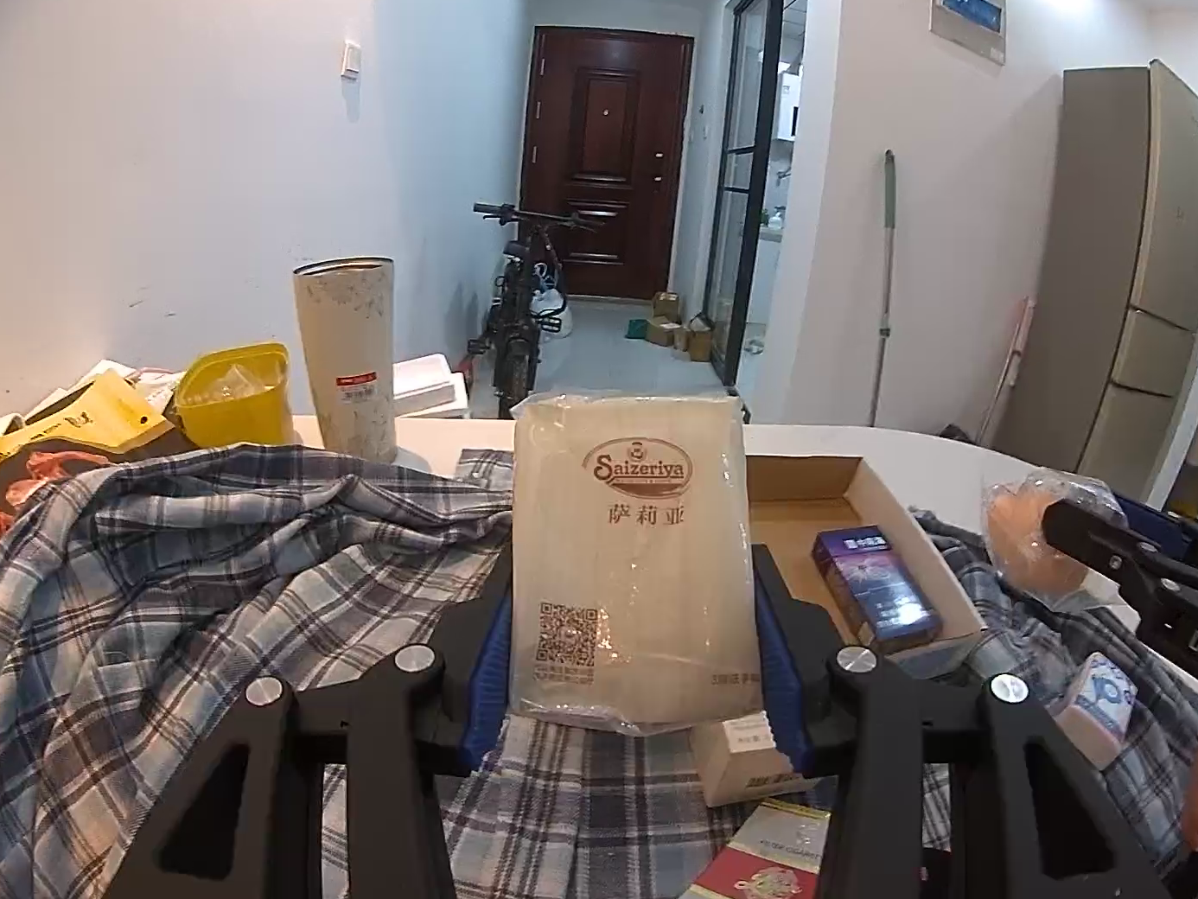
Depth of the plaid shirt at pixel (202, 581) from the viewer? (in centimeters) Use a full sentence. The depth of the plaid shirt at pixel (202, 581) is 22.4 centimeters.
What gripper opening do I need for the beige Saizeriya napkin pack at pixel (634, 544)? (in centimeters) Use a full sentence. A gripper closing on the beige Saizeriya napkin pack at pixel (634, 544) needs an opening of about 4.6 centimeters.
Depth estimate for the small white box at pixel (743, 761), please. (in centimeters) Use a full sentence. Looking through the camera, the small white box at pixel (743, 761) is about 17.0 centimeters away.
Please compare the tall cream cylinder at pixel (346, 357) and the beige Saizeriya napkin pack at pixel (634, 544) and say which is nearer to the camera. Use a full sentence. Between the tall cream cylinder at pixel (346, 357) and the beige Saizeriya napkin pack at pixel (634, 544), the one more in the foreground is the beige Saizeriya napkin pack.
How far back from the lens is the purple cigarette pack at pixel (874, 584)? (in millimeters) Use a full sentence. The purple cigarette pack at pixel (874, 584) has a depth from the camera of 294 millimeters.
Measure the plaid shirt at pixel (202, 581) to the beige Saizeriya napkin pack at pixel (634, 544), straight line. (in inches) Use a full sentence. The plaid shirt at pixel (202, 581) and the beige Saizeriya napkin pack at pixel (634, 544) sit about 11.4 inches from each other.
